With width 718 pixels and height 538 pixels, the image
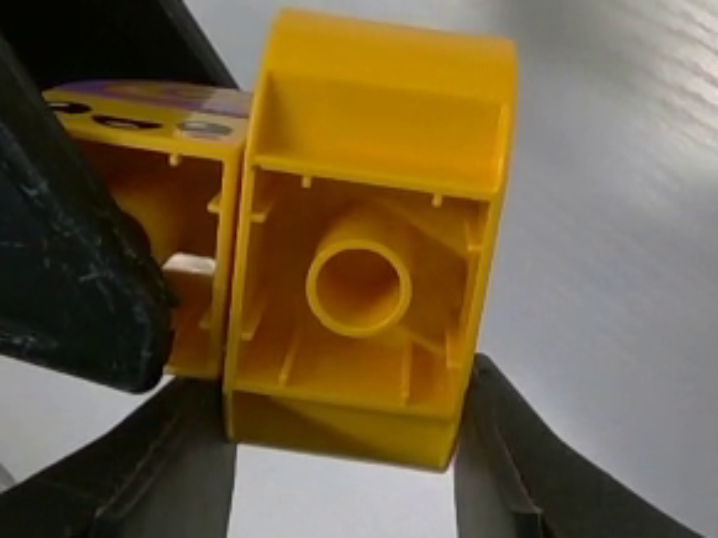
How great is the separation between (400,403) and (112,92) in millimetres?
63

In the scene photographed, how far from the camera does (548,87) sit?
9.62 inches

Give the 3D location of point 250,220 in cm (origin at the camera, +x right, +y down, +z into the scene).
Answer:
(-1.3, -0.6, 11.9)

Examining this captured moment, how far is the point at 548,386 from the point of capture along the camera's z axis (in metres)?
0.248

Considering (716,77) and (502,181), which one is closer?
(502,181)

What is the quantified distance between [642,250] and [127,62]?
13.2 centimetres

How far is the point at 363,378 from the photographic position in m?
0.127

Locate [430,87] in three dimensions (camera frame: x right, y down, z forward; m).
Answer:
(0.009, -0.022, 0.117)

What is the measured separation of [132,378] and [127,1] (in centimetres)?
7.0

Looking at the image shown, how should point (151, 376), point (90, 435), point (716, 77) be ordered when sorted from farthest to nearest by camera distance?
point (90, 435)
point (716, 77)
point (151, 376)

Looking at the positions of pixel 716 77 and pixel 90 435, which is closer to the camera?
pixel 716 77

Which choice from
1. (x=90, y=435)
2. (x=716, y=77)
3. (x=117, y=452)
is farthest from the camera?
(x=90, y=435)

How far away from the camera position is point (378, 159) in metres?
0.119

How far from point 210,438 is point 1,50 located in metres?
0.054

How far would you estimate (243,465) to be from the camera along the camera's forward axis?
0.301 meters

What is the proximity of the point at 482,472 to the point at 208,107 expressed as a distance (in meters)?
0.068

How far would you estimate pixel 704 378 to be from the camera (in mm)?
227

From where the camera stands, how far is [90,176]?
0.392 ft

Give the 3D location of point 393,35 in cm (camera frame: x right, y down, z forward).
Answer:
(0.4, -3.0, 12.3)

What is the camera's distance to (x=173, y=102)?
0.462 ft

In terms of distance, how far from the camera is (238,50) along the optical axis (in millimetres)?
296

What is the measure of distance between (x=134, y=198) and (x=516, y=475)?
6.1 cm

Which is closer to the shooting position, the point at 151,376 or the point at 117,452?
the point at 117,452
